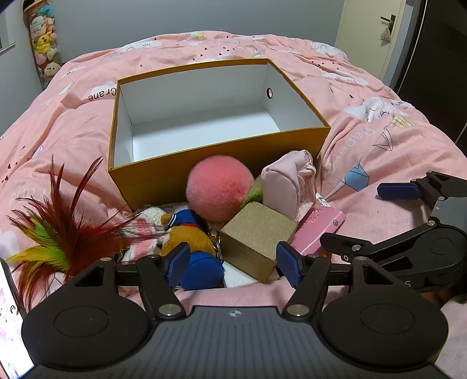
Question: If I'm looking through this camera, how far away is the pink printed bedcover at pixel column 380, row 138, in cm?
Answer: Somewhere near 26.3 cm.

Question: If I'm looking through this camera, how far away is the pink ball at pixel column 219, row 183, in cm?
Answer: Somewhere near 23.0 cm.

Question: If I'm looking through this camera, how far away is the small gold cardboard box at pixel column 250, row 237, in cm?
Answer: Somewhere near 19.7 cm.

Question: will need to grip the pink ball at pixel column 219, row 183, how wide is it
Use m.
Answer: I'd put it at 0.067 m.

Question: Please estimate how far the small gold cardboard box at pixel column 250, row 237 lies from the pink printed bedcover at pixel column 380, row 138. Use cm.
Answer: approx 24.4 cm

